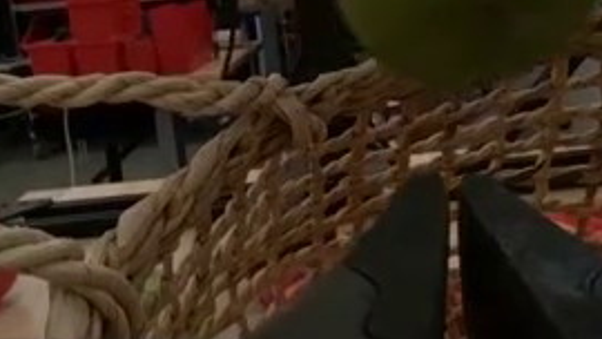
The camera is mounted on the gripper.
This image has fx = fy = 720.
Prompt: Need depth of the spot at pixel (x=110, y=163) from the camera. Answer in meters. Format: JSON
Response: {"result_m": 3.090}

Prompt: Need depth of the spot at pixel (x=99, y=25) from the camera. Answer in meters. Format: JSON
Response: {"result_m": 2.199}

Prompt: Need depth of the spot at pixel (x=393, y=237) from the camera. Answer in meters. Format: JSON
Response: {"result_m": 0.081}

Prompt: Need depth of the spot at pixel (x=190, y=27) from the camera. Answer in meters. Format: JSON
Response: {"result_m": 2.494}

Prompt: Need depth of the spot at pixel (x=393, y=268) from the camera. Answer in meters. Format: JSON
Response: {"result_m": 0.074}

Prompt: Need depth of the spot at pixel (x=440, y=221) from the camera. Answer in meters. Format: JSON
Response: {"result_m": 0.086}

